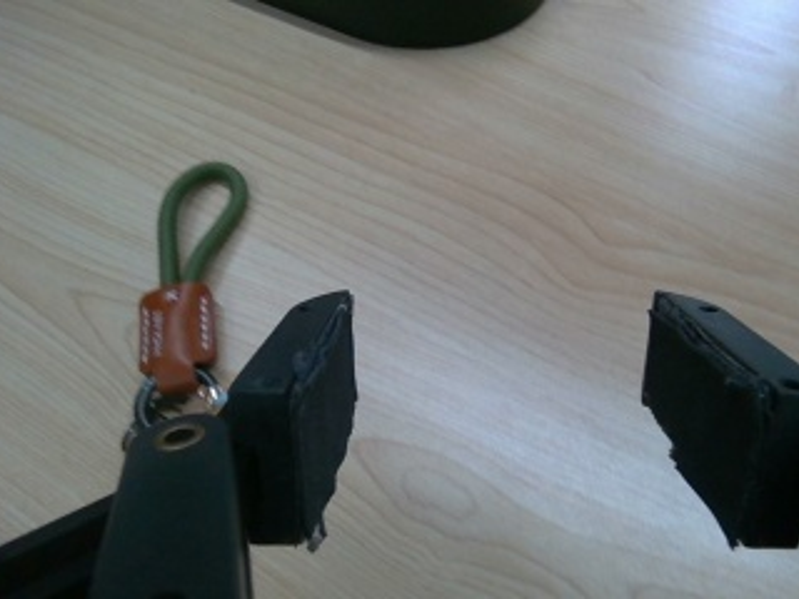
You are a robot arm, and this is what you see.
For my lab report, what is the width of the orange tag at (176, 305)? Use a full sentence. A grasp on the orange tag at (176, 305) requires a jaw opening of about 0.025 m.
